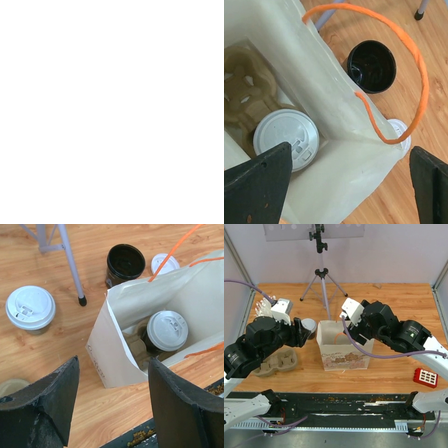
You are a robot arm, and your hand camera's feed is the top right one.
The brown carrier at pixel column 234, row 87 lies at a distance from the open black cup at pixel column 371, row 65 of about 242 millimetres.
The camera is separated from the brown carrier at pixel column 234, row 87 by 415 millimetres.
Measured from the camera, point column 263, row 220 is 107 millimetres away.
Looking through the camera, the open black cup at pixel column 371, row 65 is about 438 millimetres away.
